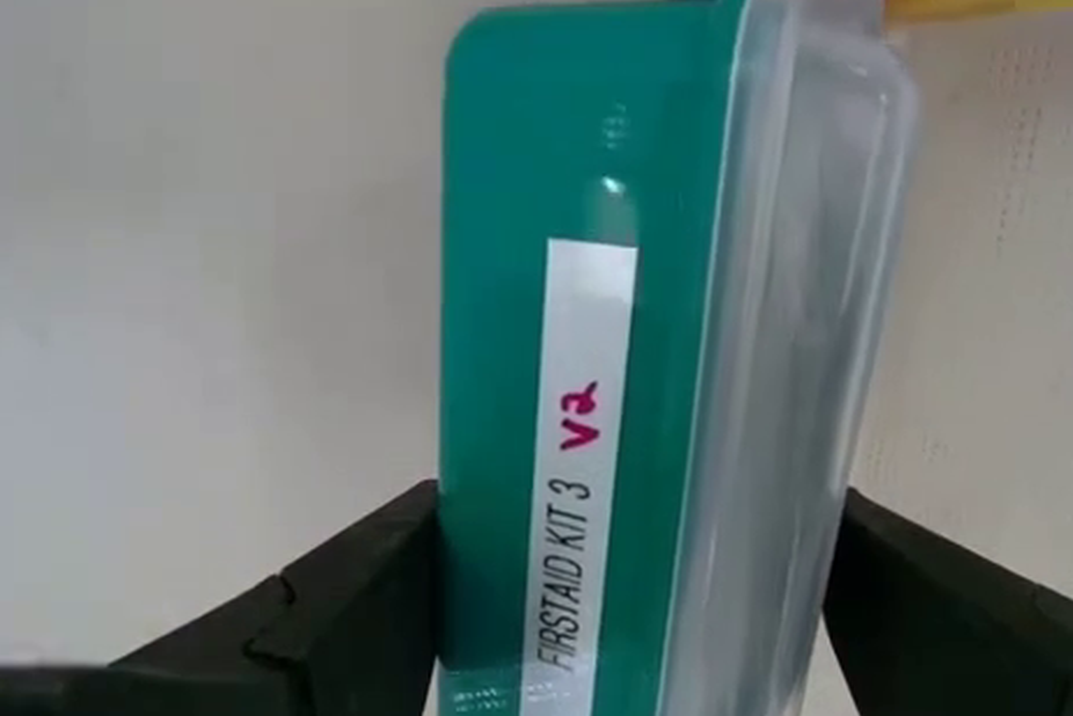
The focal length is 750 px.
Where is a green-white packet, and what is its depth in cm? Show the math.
Position in the image: (615, 527)
Opposite edges: (440, 384), (864, 389)
Size in pixels = √((864 - 440)² + (389 - 384)²) = 424 px
Physical size ≈ 4.6 cm
Depth = focal length × physical size / size in pixels = 750 × 4.6 / 424 = 8.1 cm
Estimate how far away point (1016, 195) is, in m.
0.283
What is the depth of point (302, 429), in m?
0.175
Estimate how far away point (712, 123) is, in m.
0.068
